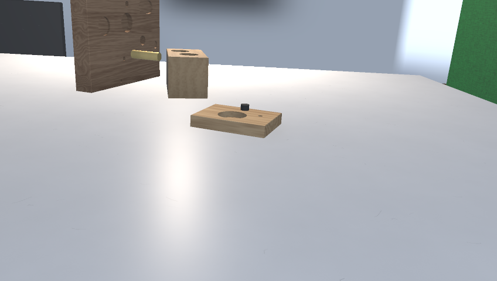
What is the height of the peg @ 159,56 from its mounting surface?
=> roughly 50mm
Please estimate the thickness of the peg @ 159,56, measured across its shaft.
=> roughly 14mm
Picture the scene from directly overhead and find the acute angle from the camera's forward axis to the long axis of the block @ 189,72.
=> roughly 13°
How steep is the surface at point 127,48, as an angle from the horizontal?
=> roughly 90°
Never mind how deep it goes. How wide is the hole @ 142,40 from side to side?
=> roughly 16mm
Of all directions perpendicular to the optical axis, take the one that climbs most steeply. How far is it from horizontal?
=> roughly 73°
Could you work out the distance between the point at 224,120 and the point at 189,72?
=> roughly 175mm
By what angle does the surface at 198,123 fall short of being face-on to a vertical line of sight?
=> roughly 90°
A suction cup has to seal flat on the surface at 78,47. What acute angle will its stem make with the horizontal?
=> roughly 0°
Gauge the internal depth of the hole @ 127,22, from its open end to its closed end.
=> roughly 9mm
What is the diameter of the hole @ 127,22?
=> roughly 30mm
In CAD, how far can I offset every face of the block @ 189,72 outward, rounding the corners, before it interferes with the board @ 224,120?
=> roughly 92mm
